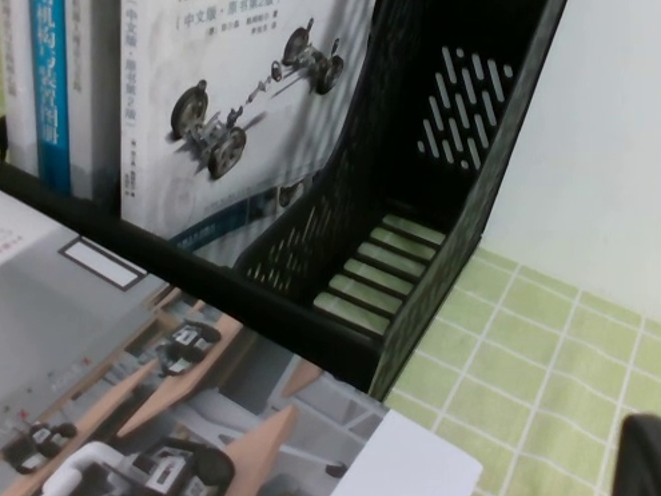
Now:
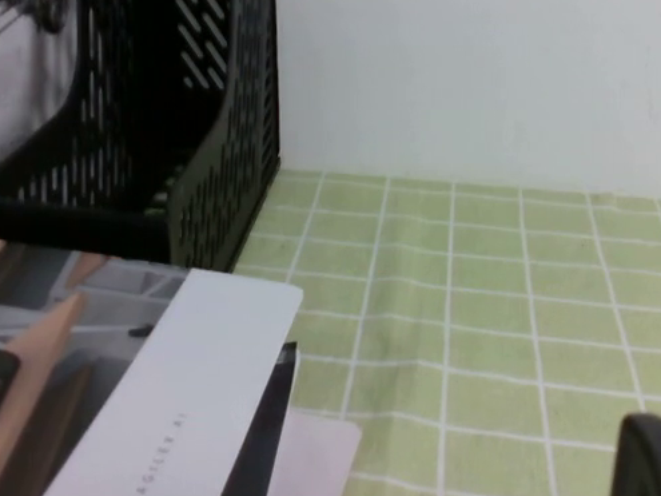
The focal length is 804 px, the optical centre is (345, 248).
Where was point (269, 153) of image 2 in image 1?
[475, 236]
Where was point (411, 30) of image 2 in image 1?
[656, 169]
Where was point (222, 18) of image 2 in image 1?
[473, 103]
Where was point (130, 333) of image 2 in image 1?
[327, 469]
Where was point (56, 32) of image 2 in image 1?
[324, 93]
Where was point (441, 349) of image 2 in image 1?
out of view
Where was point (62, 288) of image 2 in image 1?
[279, 395]
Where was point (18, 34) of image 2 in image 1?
[293, 93]
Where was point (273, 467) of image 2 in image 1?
out of view
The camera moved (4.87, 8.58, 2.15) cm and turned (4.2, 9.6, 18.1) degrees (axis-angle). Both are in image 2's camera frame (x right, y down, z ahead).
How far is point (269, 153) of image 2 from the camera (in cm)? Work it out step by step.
Same point in image 1: (475, 236)
Lens distortion: small
Corrected for the turn = (475, 236) rotated by (-4.2, -9.6, -18.1) degrees = (341, 276)
Parallax in y = 276 - 153 = 123 px
Pixels from centre = 276 - 248 = 28 px
Depth = (focal length * move down - pixels from centre * move ahead) / parallax = (804 * 8.58 - 28 * 2.15) / 123 = (6898.32 - 60.2) / 123 = 6838.12 / 123 = 55.6 cm
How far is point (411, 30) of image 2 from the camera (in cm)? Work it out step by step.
Same point in image 1: (656, 169)
Lens distortion: small
Corrected for the turn = (656, 169) rotated by (-4.2, -9.6, -18.1) degrees = (481, 162)
Parallax in y = 162 - 30 = 132 px
Pixels from centre = 162 - 248 = -86 px
Depth = (focal length * move down - pixels from centre * move ahead) / parallax = (804 * 8.58 - (-86) * 2.15) / 132 = (6898.32 - (-184.9)) / 132 = 7083.22 / 132 = 53.7 cm
